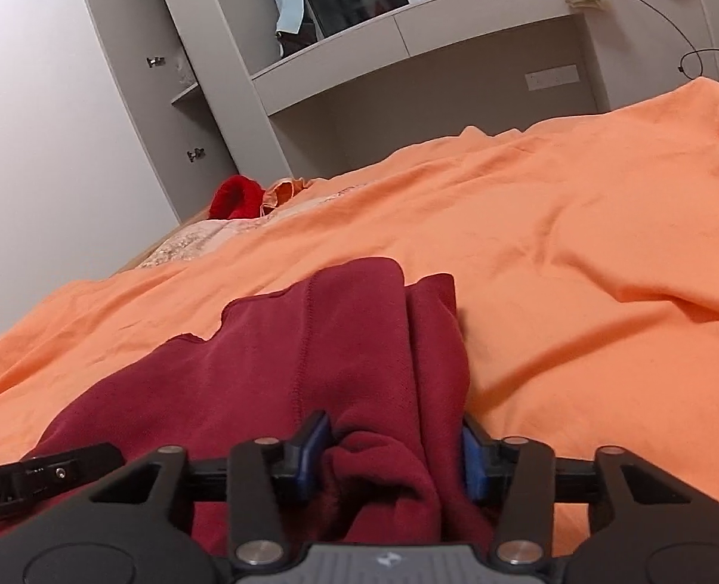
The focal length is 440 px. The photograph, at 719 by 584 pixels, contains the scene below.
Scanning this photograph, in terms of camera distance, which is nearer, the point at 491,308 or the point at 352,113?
the point at 491,308

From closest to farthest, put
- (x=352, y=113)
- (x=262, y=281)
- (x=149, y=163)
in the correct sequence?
(x=262, y=281) → (x=149, y=163) → (x=352, y=113)

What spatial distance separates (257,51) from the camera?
1744mm

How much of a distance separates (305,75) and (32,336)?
1.45 metres

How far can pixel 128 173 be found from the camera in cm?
171.7

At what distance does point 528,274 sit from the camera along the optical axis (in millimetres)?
246

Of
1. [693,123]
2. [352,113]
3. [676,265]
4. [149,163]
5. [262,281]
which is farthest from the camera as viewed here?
[352,113]

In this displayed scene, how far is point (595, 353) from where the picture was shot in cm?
17.2

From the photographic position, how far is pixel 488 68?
1.80 metres

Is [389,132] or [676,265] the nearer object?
[676,265]

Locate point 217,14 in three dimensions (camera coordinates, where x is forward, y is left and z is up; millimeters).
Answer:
(1585, 635, 1213)

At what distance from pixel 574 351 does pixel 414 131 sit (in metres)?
2.08

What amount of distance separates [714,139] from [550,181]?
163 mm

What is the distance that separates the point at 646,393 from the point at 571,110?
2023 mm

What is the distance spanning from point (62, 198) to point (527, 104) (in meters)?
2.05

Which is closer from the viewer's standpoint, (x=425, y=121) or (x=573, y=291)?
(x=573, y=291)

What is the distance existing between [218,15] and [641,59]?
1683 millimetres

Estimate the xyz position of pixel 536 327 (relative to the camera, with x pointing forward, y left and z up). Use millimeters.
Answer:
(198, -84, -16)

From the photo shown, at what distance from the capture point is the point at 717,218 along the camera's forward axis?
0.20 meters

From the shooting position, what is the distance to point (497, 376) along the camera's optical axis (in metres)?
0.18

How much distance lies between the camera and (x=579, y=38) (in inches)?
55.47

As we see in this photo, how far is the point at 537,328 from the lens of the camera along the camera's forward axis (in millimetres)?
198

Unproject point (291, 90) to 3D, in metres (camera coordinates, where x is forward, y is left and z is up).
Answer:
(1.707, 0.293, 0.842)
